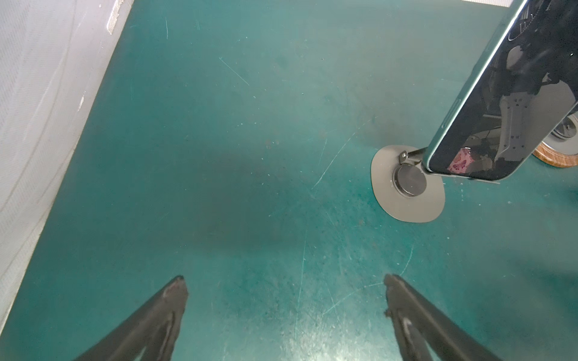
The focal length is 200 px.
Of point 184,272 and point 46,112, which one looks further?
point 46,112

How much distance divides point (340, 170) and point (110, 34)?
327mm

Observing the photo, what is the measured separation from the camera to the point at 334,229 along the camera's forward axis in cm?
20.1

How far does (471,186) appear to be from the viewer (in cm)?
23.0

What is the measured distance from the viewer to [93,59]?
0.250 metres

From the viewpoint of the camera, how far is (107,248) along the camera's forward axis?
17.9 cm

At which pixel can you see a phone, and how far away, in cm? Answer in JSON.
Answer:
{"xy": [506, 94], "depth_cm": 12.7}

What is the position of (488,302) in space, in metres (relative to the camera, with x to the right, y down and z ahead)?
(0.193, 0.114, 0.192)

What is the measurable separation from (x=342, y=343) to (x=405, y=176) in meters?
0.162

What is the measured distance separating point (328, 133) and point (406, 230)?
0.127 m

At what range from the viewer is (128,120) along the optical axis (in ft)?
0.717

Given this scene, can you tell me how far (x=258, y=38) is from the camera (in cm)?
27.2

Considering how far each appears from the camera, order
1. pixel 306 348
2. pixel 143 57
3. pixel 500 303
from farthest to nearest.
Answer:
1. pixel 143 57
2. pixel 500 303
3. pixel 306 348

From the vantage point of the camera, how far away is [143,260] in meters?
0.178

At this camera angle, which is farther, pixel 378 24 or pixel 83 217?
pixel 378 24

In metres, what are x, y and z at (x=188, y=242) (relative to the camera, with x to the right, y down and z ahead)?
(-0.090, 0.058, 0.186)

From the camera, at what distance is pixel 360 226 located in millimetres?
205

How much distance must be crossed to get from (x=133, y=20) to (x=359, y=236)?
14.61 inches
